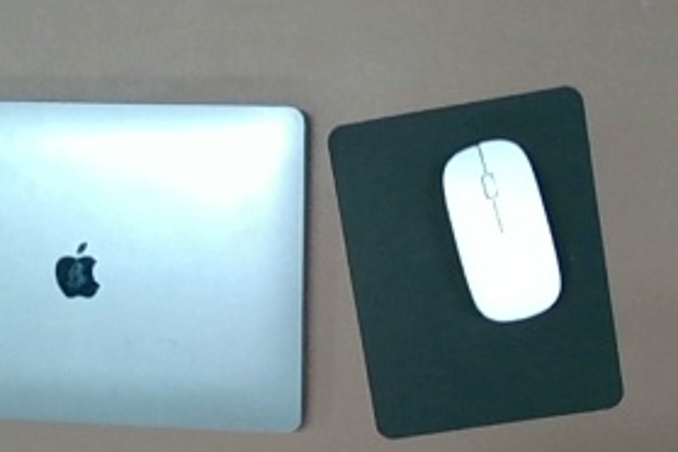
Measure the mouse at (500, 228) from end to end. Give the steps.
Real size ~ 11.5 cm
Opposite edges: (479, 142), (523, 319)
Size in the image = sqrt((523 - 479)**2 + (319 - 142)**2) = 182 px
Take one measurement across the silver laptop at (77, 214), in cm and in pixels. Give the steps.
Real size ~ 21.1 cm
Opposite edges: (74, 420), (80, 104)
Size in the image = sqrt((80 - 74)**2 + (420 - 104)**2) = 316 px
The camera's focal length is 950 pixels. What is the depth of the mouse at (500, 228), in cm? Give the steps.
Depth = focal length * real size / size in the image = 950 * 11.5 / 182 = 60.0 cm
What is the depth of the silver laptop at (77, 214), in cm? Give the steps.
Depth = focal length * real size / size in the image = 950 * 21.1 / 316 = 63.4 cm
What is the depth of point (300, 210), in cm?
60.5
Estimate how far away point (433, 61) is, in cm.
59.7
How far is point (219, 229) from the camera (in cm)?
61.1
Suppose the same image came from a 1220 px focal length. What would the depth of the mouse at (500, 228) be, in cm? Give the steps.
Depth = focal length * real size / size in the image = 1220 * 11.5 / 182 = 77.1 cm
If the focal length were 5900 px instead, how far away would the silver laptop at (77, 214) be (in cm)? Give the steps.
Depth = focal length * real size / size in the image = 5900 * 21.1 / 316 = 394.0 cm
